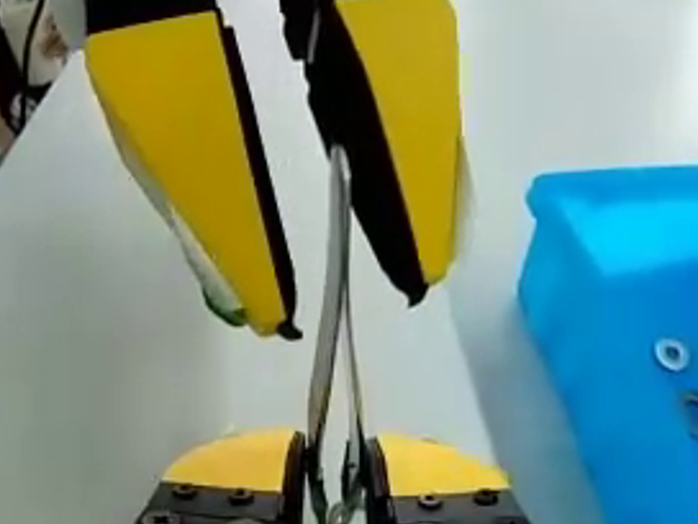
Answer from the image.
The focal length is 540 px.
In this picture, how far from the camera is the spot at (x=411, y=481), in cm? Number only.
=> 9.4
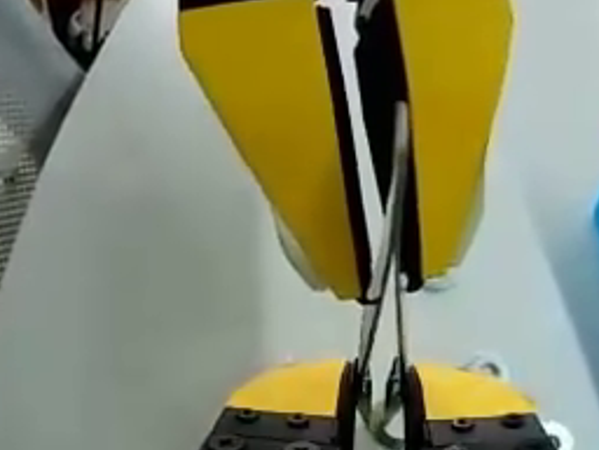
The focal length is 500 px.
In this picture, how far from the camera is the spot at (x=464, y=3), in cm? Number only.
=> 6.8
